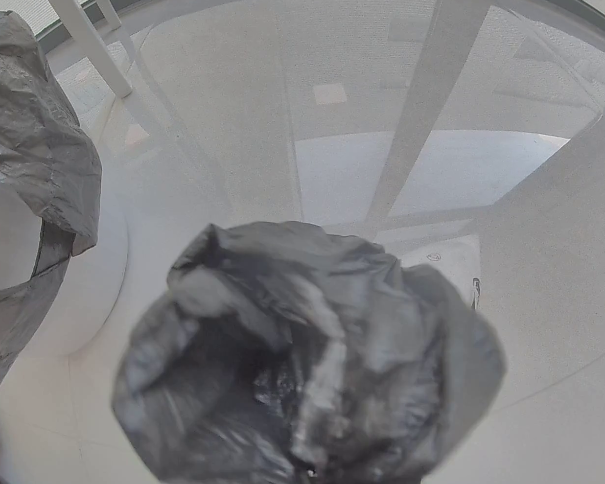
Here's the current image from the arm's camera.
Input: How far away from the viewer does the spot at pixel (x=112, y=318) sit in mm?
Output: 216
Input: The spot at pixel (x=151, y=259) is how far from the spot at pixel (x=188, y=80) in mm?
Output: 269
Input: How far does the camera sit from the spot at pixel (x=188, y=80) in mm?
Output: 322
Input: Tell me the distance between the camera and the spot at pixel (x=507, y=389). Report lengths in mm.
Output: 159
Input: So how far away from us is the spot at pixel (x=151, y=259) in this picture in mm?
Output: 235
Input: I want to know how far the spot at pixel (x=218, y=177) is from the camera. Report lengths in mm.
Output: 263
